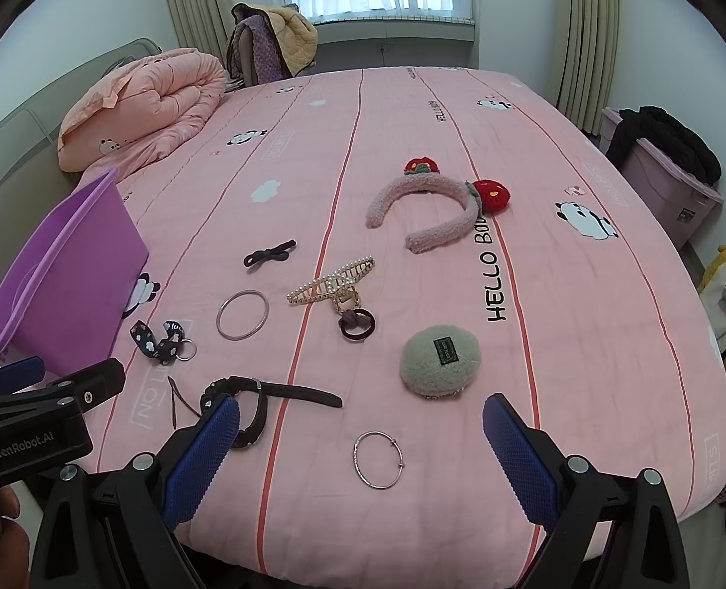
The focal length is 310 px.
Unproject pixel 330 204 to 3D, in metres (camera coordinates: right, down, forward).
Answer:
(-0.053, -0.148, 0.484)

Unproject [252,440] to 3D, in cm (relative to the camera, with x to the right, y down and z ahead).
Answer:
(-10.4, 13.5, 24.9)

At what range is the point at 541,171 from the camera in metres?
0.499

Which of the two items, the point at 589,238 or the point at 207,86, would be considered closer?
the point at 589,238

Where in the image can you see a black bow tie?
(269, 253)

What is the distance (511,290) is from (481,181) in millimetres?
188

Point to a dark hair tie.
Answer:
(357, 323)

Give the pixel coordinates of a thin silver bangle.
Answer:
(378, 459)

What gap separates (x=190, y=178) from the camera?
66.7 centimetres

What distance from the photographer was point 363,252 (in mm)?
402

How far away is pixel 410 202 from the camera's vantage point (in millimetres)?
462

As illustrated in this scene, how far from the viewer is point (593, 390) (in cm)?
24.4

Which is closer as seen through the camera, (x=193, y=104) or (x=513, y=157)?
(x=513, y=157)

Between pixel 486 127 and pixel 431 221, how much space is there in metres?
0.442

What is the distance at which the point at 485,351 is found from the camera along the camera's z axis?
298 mm

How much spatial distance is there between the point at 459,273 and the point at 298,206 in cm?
28.6

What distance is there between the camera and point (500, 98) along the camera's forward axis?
82.1cm

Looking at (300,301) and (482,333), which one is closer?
(482,333)

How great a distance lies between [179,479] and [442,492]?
0.229 metres

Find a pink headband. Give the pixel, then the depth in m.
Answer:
[453, 230], 0.379 m

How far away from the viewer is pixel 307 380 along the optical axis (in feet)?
0.974

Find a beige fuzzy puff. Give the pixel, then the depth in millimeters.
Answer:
(440,361), 254 millimeters
